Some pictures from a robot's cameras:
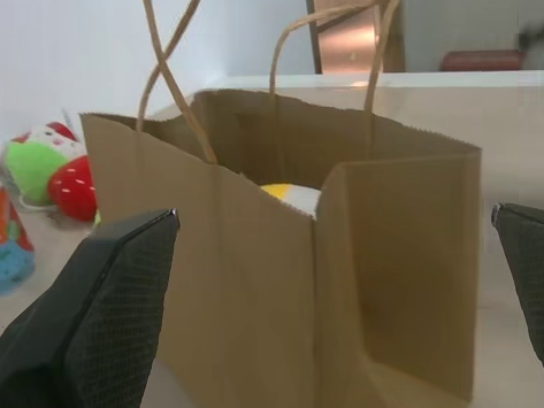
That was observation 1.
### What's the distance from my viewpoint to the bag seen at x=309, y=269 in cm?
14.6 centimetres from the camera.

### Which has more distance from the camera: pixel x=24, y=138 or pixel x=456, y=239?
Probably pixel x=24, y=138.

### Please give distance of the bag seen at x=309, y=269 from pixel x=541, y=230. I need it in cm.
7.7 centimetres

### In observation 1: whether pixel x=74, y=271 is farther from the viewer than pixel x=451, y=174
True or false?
False

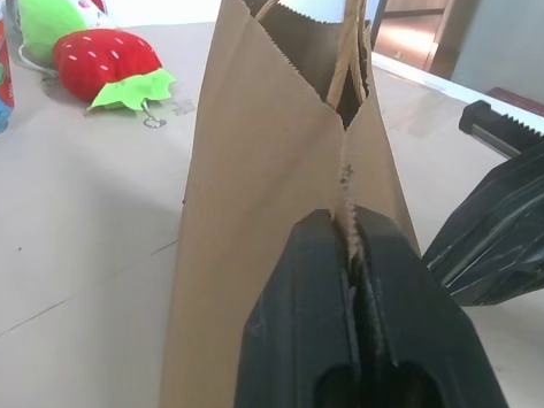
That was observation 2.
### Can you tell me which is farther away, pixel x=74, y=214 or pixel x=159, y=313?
My answer is pixel x=74, y=214.

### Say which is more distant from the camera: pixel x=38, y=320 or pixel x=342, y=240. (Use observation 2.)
Pixel x=38, y=320 is deeper.

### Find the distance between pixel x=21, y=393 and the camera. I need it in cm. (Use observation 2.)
Somewhere near 18.3 centimetres.

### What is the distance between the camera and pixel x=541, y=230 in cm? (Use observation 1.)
8.1 centimetres from the camera.

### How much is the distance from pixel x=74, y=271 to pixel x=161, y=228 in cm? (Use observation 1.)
The distance is about 2.4 centimetres.

